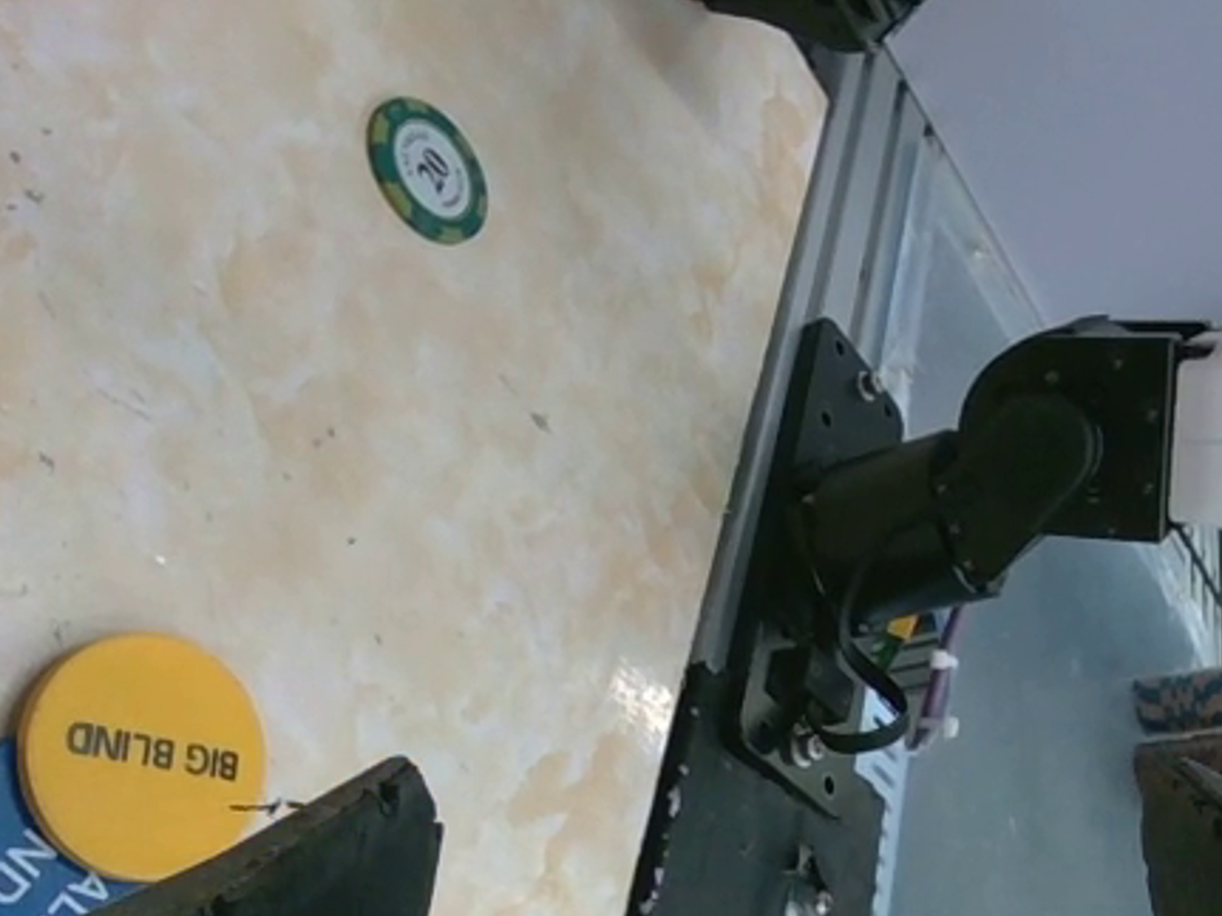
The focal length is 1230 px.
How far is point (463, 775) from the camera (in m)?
0.307
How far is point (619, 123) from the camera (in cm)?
42.0
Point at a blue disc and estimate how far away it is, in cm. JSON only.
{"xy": [1, 889], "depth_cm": 21.0}
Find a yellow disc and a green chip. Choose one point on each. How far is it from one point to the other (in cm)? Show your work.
Yellow disc: pixel (143, 733), depth ≈ 23.2 cm
Green chip: pixel (426, 165), depth ≈ 33.3 cm
Gap in the image plane ≈ 14.9 cm
Depth gap = 33.3 - 23.2 = 10.1 cm
Total distance = √(gap in the image plane² + depth gap²) = √(14.9² + 10.1²) = 18.0 cm
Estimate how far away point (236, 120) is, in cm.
28.6
